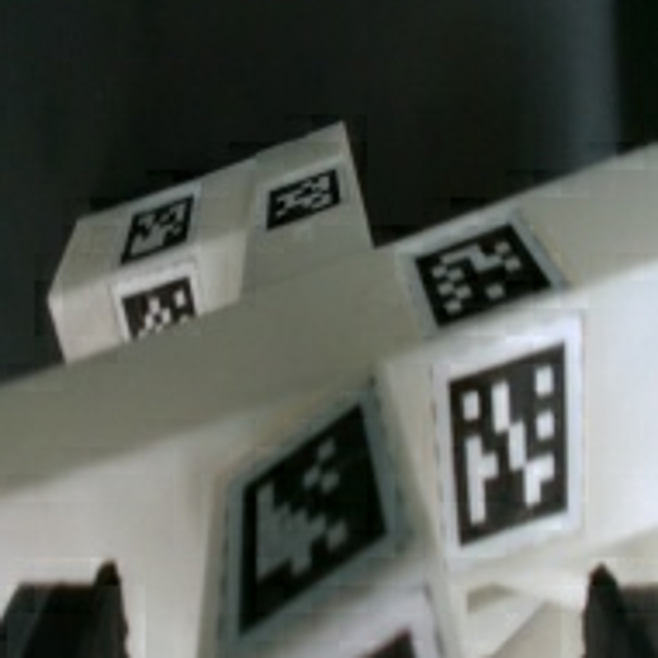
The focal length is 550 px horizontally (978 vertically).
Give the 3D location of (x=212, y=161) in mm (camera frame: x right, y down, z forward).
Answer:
(-39, -32, 183)

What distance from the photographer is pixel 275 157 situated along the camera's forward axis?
0.578 ft

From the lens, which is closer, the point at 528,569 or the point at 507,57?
the point at 528,569

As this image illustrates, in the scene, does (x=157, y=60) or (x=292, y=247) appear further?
(x=157, y=60)

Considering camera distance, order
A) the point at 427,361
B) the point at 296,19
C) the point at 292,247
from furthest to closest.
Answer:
the point at 296,19 → the point at 292,247 → the point at 427,361

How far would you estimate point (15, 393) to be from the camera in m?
0.114

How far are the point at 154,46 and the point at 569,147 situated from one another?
0.455ft

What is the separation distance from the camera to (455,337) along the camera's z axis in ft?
0.305

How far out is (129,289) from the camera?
0.521 ft

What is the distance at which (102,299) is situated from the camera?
15.9cm

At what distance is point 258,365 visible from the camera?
0.101 metres

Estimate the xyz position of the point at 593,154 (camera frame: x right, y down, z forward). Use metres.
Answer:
(0.090, -0.034, 0.189)

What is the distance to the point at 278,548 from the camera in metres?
0.076

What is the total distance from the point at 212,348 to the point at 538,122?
0.128 m

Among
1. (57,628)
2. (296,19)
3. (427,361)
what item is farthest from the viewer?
(296,19)

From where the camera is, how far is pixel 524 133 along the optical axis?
186mm

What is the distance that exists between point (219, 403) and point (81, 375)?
0.035m

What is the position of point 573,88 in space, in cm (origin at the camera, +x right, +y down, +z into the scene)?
(8.1, -4.5, 18.4)

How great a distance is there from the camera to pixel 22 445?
0.102m

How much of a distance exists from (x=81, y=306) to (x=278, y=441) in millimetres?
93

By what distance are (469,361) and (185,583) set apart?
0.182 feet

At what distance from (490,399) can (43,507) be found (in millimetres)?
78
